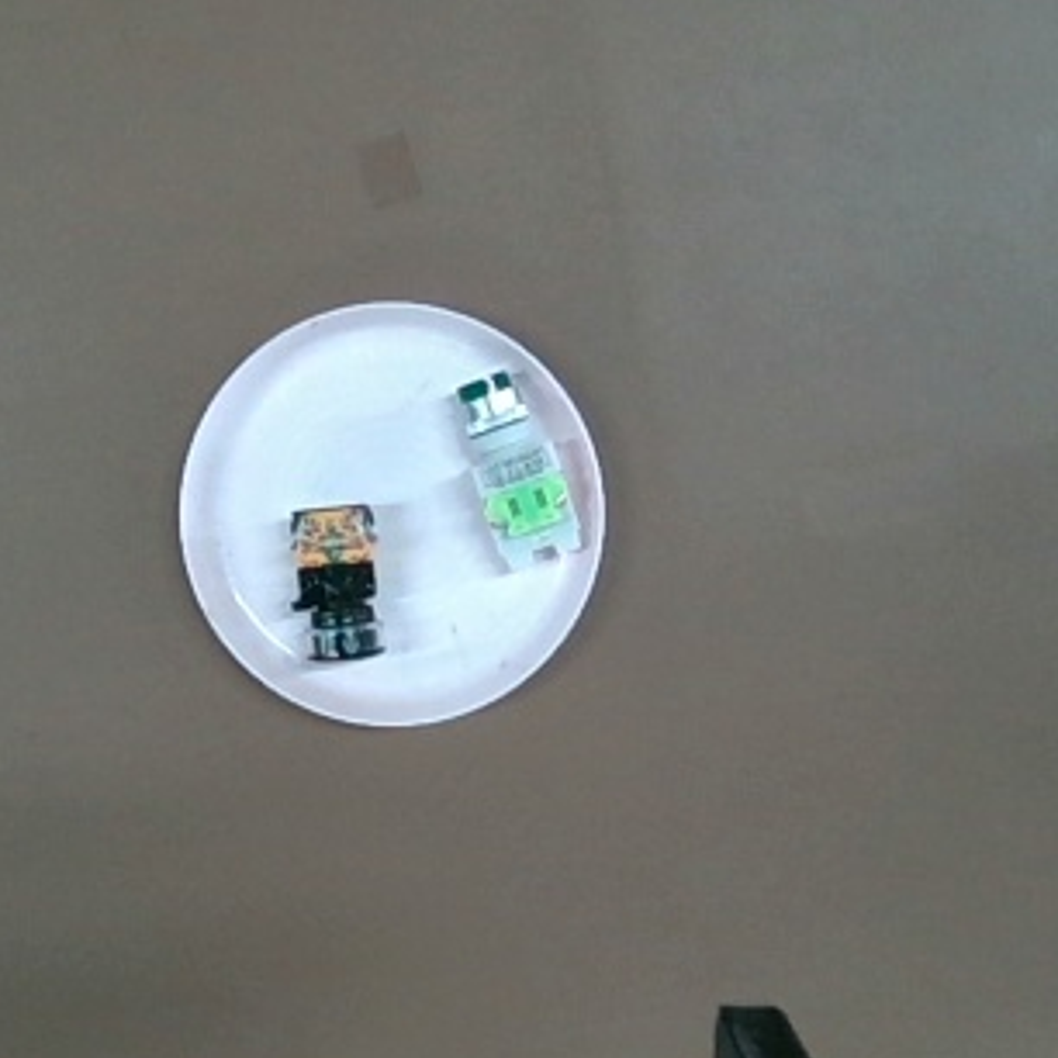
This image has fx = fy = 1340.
Verify: width of the small white plate at (344, 416) > 90 mm? Yes or no? yes
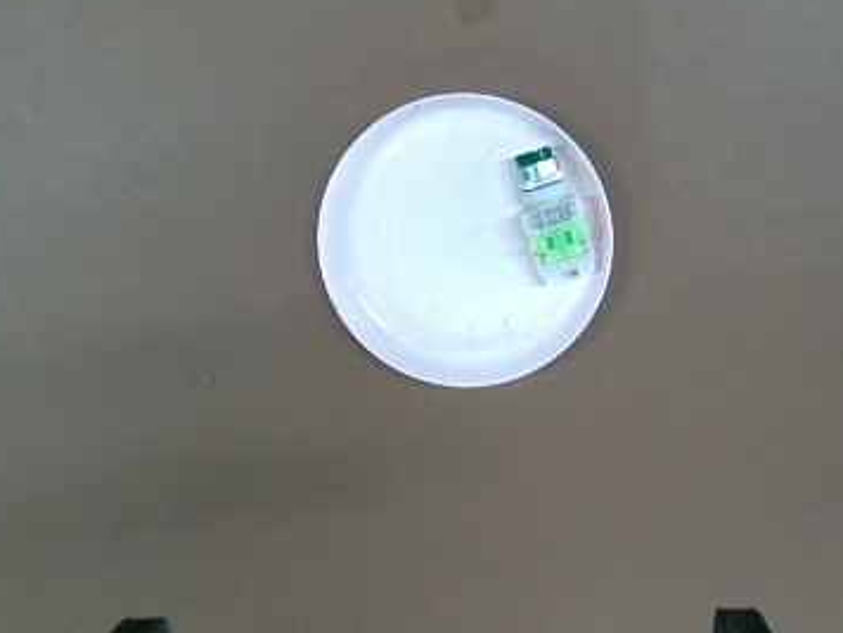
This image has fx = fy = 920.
Verify: width of the plate at (434, 285) > 300 mm? Yes or no? no
